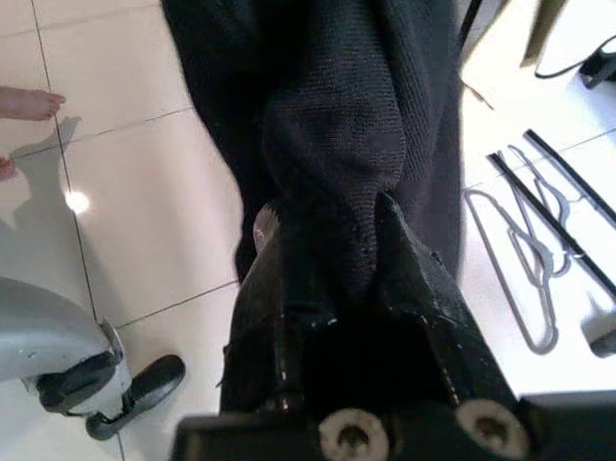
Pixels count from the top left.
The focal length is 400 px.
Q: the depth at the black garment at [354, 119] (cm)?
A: Somewhere near 7.4 cm.
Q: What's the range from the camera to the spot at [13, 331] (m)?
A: Estimated at 0.322 m.
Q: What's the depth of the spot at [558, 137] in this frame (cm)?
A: Roughly 109.3 cm.
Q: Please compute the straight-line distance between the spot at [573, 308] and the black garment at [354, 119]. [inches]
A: Approximately 38.5 in.
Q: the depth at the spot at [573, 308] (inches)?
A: 33.6 in from the camera.
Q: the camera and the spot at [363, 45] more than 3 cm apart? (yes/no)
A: Yes
